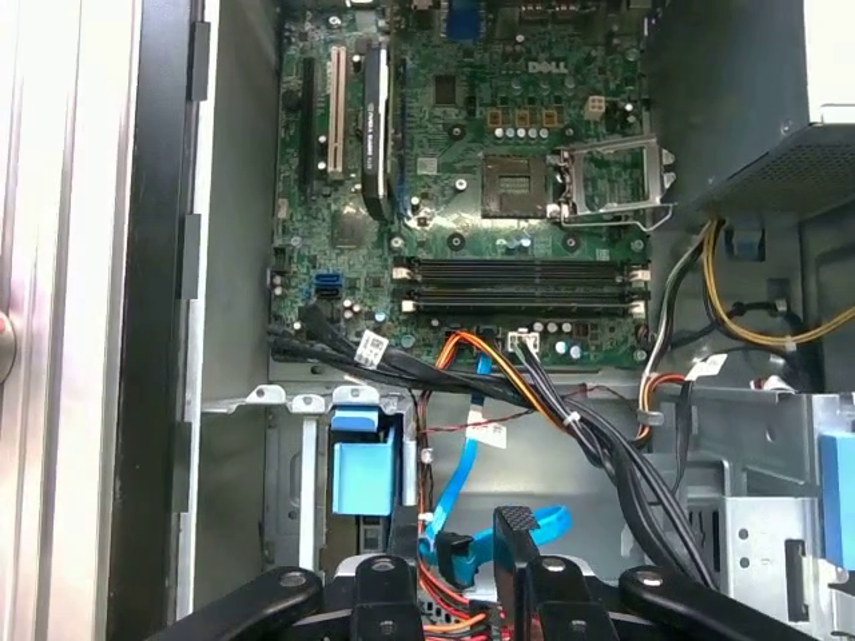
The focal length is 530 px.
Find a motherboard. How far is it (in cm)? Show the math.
Location: (468, 146)
Edge pixels: (280, 167), (656, 188)
Apparent size = √((656 - 280)² + (188 - 167)²) = 377 px
Actual size ≈ 24.2 cm
Distance from the camera = focal length × actual size / apparent size = 530 × 24.2 / 377 = 34.0 cm
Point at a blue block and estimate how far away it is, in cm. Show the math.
Location: (364, 466)
Edge pixels: (365, 444), (365, 514)
Apparent size = 514 - 444 = 70 px
Actual size ≈ 2.6 cm
Distance from the camera = focal length × actual size / apparent size = 530 × 2.6 / 70 = 19.7 cm
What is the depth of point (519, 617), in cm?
11.5
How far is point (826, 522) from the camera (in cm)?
18.7
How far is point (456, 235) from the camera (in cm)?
34.7
